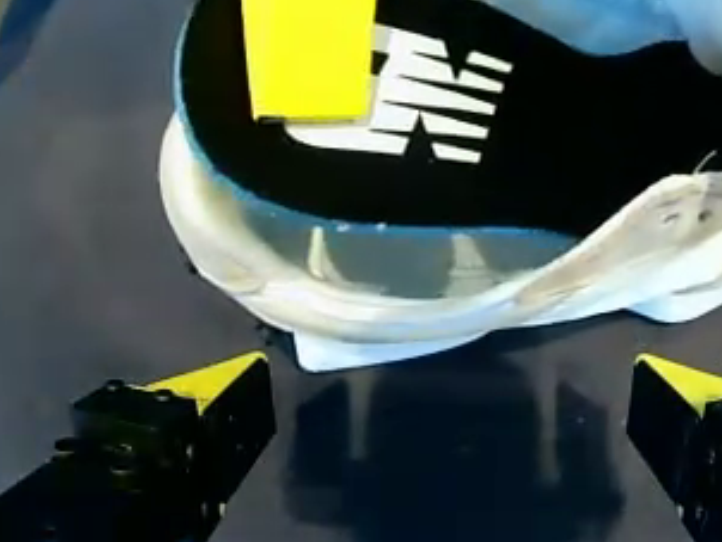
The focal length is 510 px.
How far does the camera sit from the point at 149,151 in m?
0.246

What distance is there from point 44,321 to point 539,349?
0.254 metres

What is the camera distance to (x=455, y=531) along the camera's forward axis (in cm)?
18.9

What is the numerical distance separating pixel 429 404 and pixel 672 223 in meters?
0.130

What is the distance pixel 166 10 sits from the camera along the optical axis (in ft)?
0.868

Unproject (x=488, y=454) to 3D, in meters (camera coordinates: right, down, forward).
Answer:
(0.048, 0.077, 0.191)

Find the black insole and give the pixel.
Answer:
(467, 134)

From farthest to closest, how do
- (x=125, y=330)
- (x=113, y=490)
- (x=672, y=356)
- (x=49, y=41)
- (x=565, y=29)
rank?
1. (x=49, y=41)
2. (x=125, y=330)
3. (x=672, y=356)
4. (x=565, y=29)
5. (x=113, y=490)

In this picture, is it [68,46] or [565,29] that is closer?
[565,29]

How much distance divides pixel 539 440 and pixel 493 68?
0.489 ft

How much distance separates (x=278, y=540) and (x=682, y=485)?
0.577 ft

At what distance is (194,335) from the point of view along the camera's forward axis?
0.224 meters

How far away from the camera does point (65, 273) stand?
0.244 metres

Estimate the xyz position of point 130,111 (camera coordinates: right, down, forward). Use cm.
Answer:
(-13.4, -8.3, 25.4)

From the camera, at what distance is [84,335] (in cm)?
23.6

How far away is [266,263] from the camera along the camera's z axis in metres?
0.117

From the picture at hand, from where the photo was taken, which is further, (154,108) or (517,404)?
(154,108)

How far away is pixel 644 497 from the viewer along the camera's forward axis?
17.4cm
